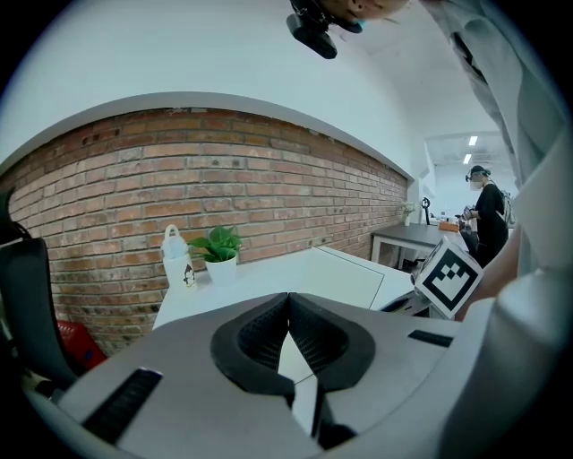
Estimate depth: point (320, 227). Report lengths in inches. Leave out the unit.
33
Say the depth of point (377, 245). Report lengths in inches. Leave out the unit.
46
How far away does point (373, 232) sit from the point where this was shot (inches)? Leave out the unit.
47
